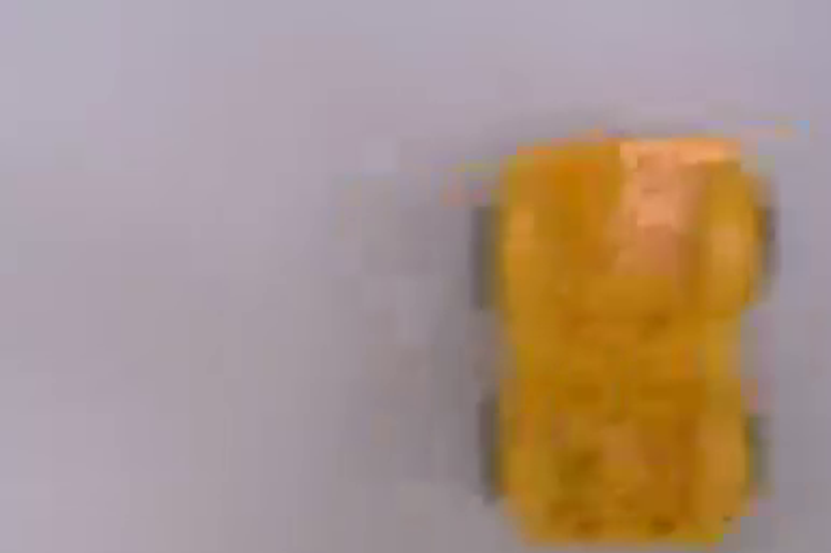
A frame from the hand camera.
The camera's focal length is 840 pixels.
[request] Tell me how long the yellow car near (625, 341) is, end to end. Tell me briefly.
[reply] The span of the yellow car near (625, 341) along its longest direction is 8.9 centimetres.
[request] What's the range from the camera to the yellow car near (625, 341)? Tell me briefly.
[reply] From the viewpoint of this photo, the yellow car near (625, 341) is 18.0 centimetres away.
[request] Does a 9 centimetres opening suffice to grasp the yellow car near (625, 341) across its width? True or false?
[reply] True.
